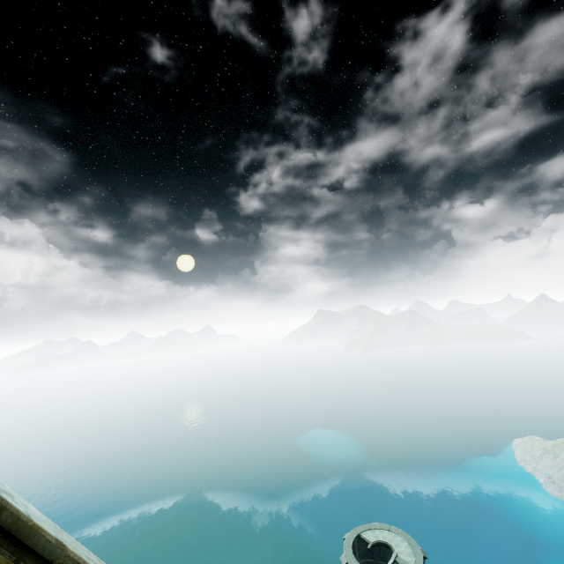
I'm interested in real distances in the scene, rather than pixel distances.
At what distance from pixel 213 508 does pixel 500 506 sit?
212ft

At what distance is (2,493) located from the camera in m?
3.25

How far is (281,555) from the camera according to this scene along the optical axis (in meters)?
58.2

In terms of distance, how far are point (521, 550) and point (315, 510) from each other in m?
39.8

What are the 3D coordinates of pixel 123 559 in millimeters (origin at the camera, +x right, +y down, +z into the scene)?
(-33306, 58354, 59375)

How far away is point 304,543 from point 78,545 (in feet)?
247

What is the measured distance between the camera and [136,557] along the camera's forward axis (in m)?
59.9

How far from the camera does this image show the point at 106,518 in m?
71.9

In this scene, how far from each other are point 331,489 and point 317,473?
18.2 feet

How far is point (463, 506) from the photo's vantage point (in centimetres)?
5912

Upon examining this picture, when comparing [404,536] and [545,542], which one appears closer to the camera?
[404,536]

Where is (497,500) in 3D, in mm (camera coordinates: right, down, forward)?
(44196, 44739, 57844)

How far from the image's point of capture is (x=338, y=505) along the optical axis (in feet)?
227

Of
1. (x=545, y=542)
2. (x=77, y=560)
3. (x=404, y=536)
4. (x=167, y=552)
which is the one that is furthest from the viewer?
(x=167, y=552)

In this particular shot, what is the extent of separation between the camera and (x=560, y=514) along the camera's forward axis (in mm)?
49406

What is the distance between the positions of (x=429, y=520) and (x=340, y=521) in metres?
18.9

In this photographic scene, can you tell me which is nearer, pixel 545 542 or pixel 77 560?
pixel 77 560

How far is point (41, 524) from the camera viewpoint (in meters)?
3.44

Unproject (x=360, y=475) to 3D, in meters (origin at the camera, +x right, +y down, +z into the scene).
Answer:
(21.01, 51.53, 75.12)

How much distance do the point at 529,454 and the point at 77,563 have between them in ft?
303

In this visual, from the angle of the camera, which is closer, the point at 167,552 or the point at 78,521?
the point at 167,552

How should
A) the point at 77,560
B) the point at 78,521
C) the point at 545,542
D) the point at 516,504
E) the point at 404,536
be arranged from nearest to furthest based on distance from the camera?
the point at 77,560 < the point at 404,536 < the point at 545,542 < the point at 516,504 < the point at 78,521

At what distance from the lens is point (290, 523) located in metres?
64.1
